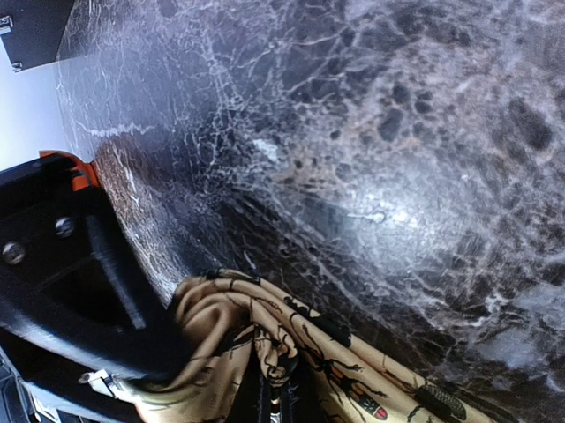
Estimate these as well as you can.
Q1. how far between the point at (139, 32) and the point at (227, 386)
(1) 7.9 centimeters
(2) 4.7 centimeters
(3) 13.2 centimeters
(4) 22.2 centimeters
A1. (3)

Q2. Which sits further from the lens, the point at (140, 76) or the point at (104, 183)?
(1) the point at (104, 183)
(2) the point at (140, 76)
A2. (1)

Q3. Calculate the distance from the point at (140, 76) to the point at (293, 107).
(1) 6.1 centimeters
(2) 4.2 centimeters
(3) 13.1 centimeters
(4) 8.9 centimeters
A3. (4)

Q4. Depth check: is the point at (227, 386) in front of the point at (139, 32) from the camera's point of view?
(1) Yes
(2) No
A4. (1)

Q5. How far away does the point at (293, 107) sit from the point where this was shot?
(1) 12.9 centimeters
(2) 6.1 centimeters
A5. (2)

